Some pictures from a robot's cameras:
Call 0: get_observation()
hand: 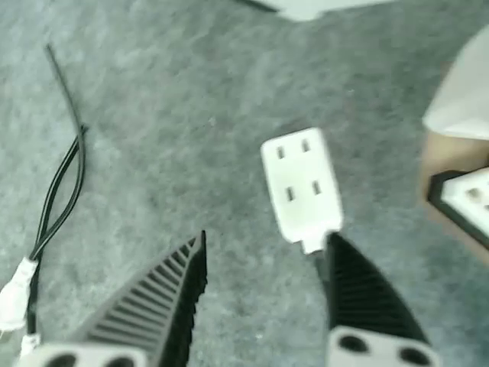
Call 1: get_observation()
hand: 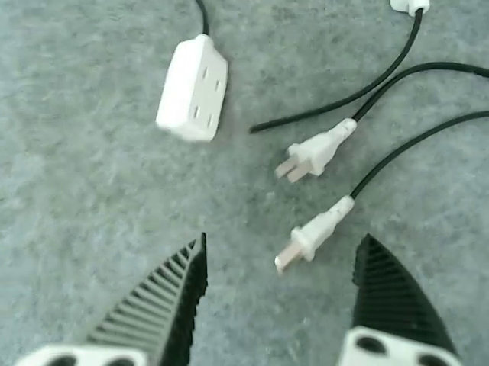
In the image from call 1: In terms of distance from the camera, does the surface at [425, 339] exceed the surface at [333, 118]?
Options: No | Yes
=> No
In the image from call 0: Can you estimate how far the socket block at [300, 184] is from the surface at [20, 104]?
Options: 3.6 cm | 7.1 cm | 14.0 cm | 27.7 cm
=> 14.0 cm
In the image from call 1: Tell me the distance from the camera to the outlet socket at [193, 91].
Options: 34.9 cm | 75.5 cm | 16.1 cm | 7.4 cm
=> 16.1 cm
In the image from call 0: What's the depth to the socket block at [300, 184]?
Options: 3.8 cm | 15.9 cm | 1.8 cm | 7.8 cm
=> 15.9 cm
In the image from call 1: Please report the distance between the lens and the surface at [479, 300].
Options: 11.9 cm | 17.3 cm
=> 17.3 cm
